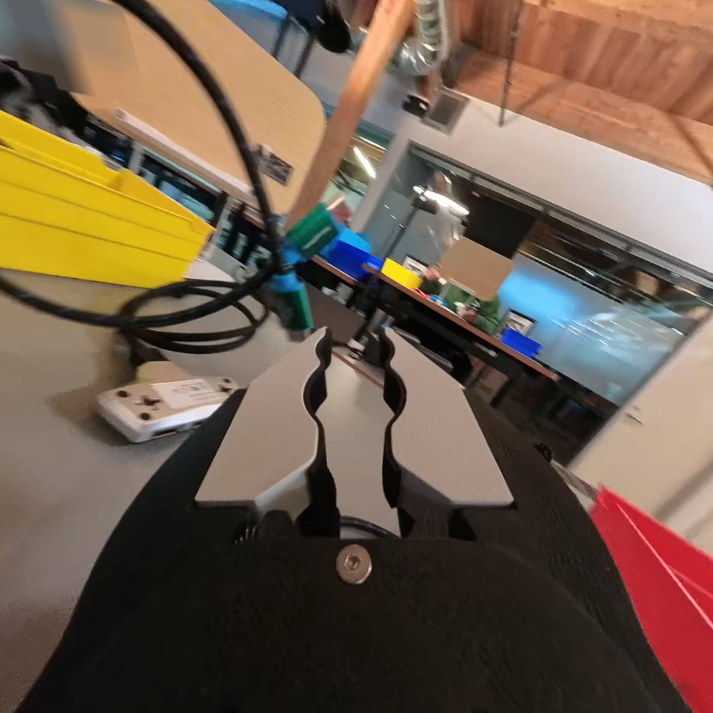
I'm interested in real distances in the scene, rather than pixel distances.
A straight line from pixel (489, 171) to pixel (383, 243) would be 1.5 meters long.
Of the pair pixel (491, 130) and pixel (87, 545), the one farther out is pixel (491, 130).
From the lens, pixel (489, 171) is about 3.4 meters away.
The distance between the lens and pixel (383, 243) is 4.1 meters.
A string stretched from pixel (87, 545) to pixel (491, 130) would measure 4.5 meters.
